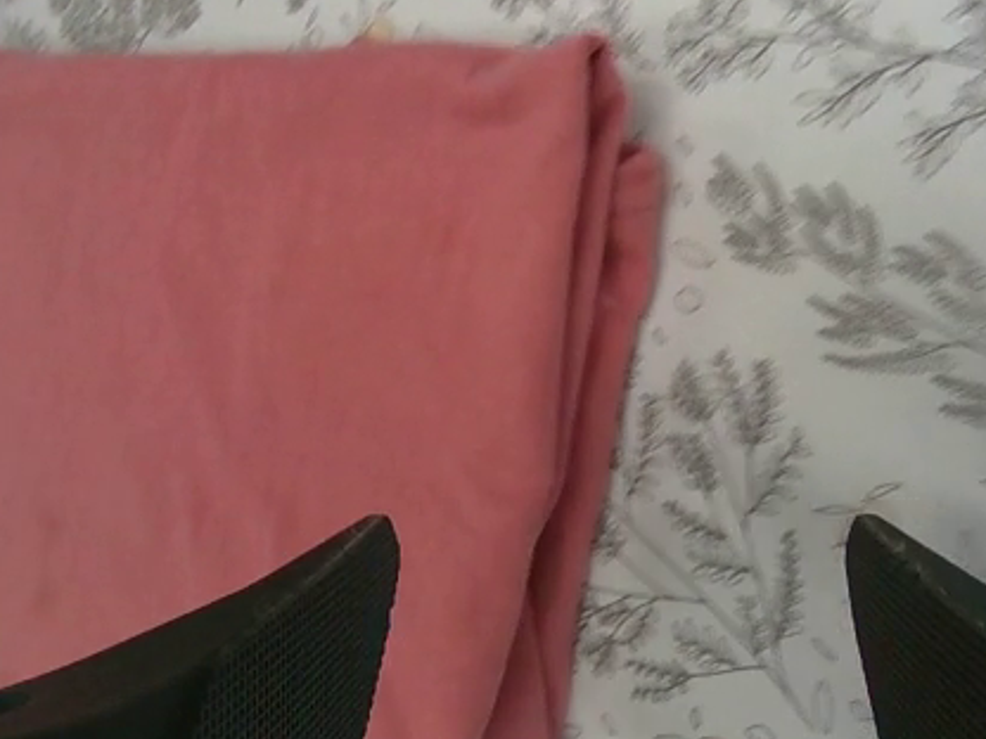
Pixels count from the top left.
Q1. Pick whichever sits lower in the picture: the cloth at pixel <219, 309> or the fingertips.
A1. the fingertips

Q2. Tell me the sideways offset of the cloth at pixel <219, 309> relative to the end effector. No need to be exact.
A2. left 11 cm

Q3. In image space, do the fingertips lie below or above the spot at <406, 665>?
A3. above

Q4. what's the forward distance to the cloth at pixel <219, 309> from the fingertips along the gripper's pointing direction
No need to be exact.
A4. approx. 11 cm

